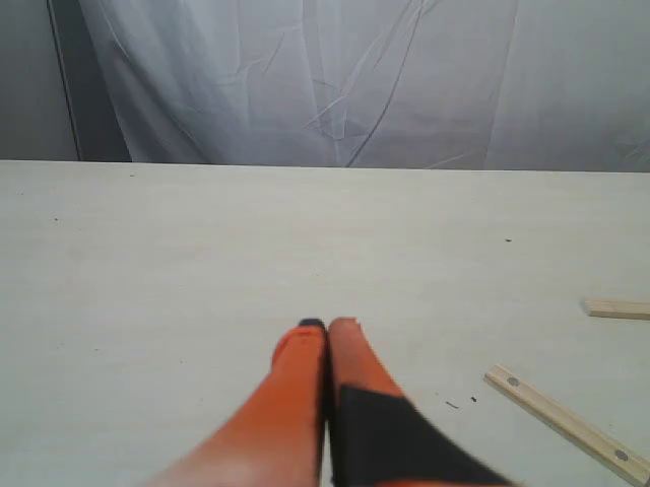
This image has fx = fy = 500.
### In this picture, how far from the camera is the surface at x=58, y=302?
42.1 cm

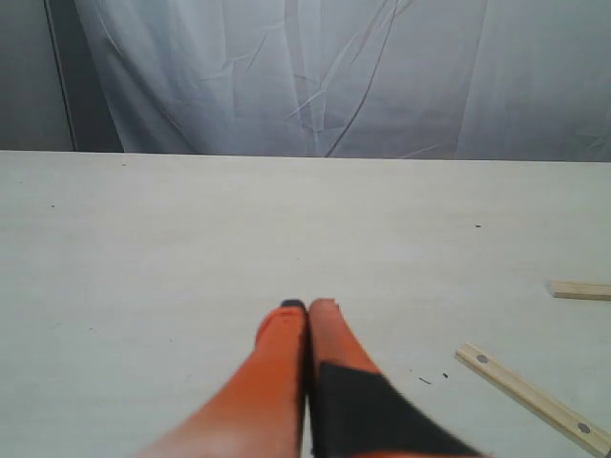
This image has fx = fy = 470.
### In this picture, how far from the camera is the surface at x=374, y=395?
7.5 cm

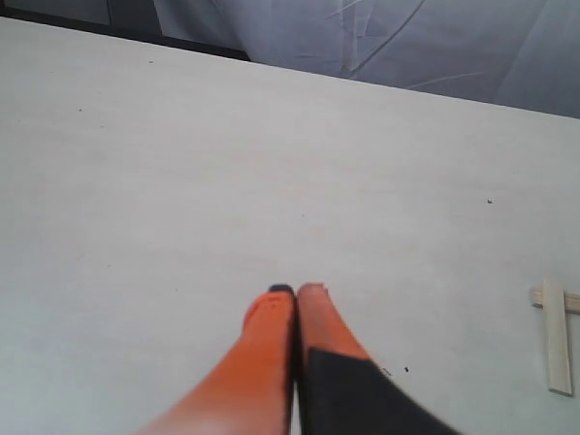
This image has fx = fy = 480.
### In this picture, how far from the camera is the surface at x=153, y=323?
41.2 cm

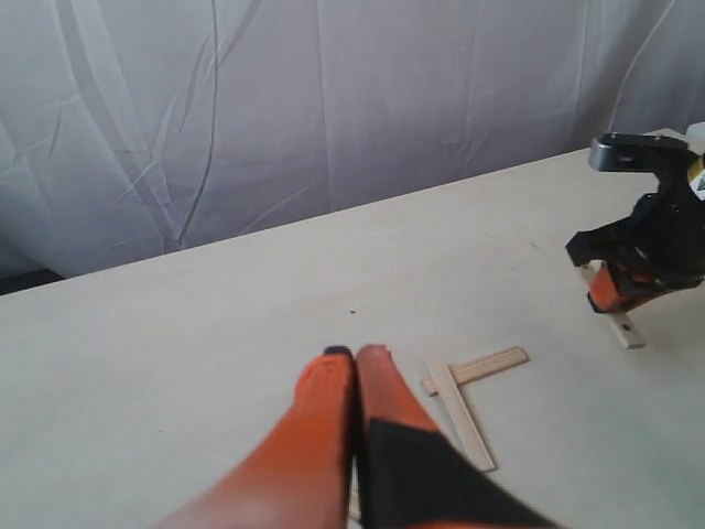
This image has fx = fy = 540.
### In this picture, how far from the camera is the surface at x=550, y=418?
48.9 cm

